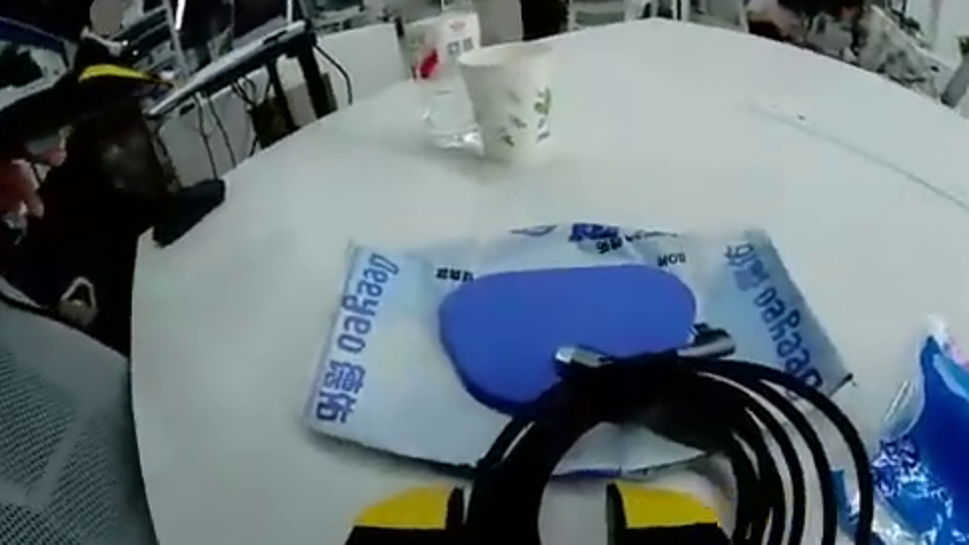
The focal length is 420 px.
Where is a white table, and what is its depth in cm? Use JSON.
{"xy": [726, 156], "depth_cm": 28.9}
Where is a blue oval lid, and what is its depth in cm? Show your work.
Location: (556, 326)
Opposite edges: (452, 361), (672, 275)
Apparent size = sqrt((672 - 452)^2 + (361 - 275)^2) = 236 px
Real size ≈ 10.4 cm
Distance from the camera = focal length * real size / apparent size = 420 * 10.4 / 236 = 18.5 cm
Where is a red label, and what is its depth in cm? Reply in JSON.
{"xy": [430, 64], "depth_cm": 28.2}
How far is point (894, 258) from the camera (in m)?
0.193
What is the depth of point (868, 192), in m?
0.247
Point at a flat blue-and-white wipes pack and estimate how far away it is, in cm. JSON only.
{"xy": [376, 366], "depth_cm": 16.6}
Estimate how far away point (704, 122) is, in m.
0.338
